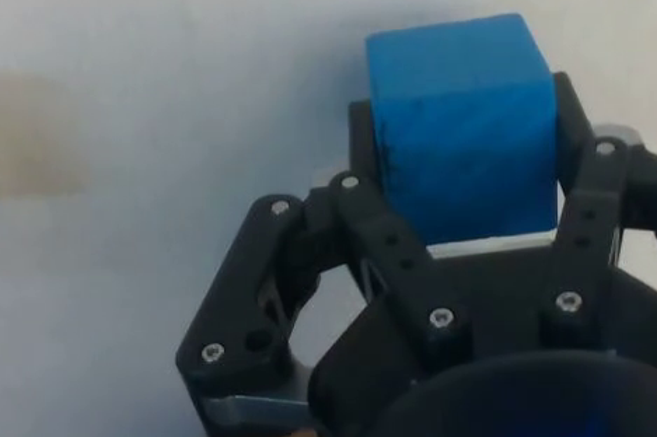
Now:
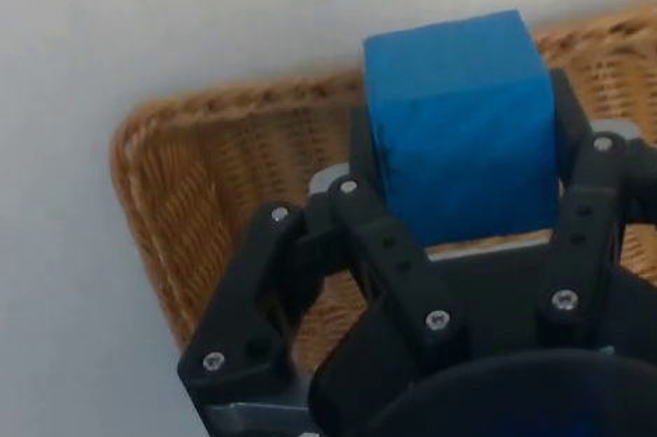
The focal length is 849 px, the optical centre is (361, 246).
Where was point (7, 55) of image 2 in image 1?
[21, 390]
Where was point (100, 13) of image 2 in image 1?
[123, 356]
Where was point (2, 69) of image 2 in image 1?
[14, 401]
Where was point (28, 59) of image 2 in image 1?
[44, 393]
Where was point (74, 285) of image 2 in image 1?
out of view
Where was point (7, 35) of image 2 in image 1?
[23, 374]
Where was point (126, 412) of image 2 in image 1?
out of view
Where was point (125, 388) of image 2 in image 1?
out of view
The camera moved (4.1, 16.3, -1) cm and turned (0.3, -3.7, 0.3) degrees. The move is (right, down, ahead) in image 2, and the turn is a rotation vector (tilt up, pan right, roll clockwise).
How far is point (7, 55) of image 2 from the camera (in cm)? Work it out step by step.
Same point in image 1: (21, 390)
Lens distortion: small
With the camera's turn undone = (21, 390) rotated by (-0.3, 3.7, -0.3) degrees = (84, 393)
Shift in y = 393 - 55 = 338 px
Pixels from centre = 393 - 246 = 147 px
Depth = (focal length × move down - pixels from centre × move ahead) / shift = (849 × 16.3 - 147 × (-1)) / 338 = (13838.7 - (-147)) / 338 = 13985.7 / 338 = 41.4 cm
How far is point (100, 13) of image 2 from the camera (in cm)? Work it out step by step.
Same point in image 1: (123, 356)
Lens distortion: small
With the camera's turn undone = (123, 356) rotated by (-0.3, 3.7, -0.3) degrees = (182, 360)
Shift in y = 360 - 13 = 347 px
Pixels from centre = 360 - 246 = 114 px
Depth = (focal length × move down - pixels from centre × move ahead) / shift = (849 × 16.3 - 114 × (-1)) / 347 = (13838.7 - (-114)) / 347 = 13952.7 / 347 = 40.2 cm
